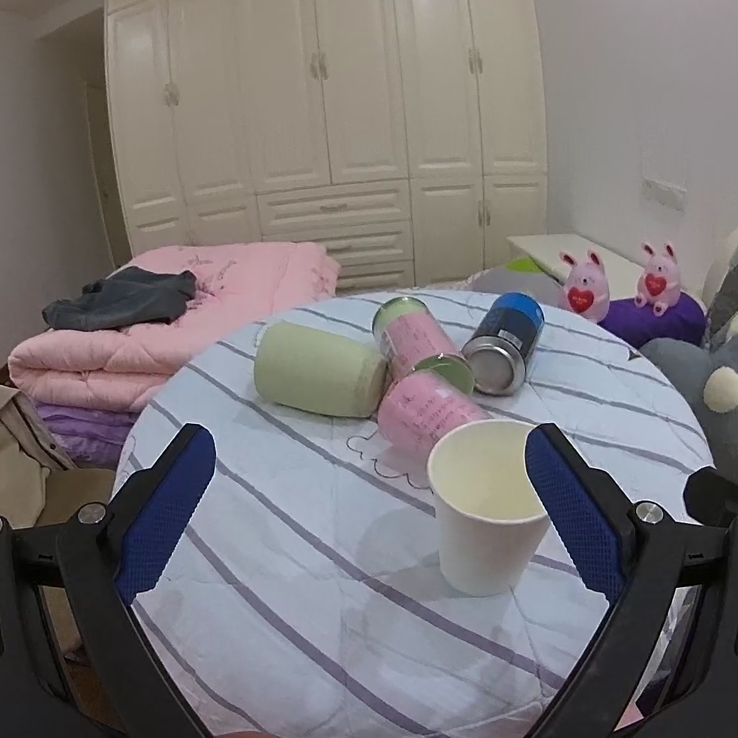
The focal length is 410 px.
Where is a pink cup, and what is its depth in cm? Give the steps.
Pixel: (422, 408)
Edge pixels: (385, 436), (457, 389)
Apparent span = √((457 - 385)² + (436 - 389)²) = 86 px
Actual span ≈ 6.2 cm
Depth = focal length · actual span / apparent span = 410 · 6.2 / 86 = 29.6 cm
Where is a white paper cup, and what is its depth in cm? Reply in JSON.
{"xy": [473, 483], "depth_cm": 19.5}
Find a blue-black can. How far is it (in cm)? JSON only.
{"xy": [499, 351], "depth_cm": 34.5}
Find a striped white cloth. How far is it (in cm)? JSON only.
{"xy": [301, 611], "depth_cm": 18.4}
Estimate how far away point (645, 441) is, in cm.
27.0
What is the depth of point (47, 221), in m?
2.281
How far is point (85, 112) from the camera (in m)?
2.576
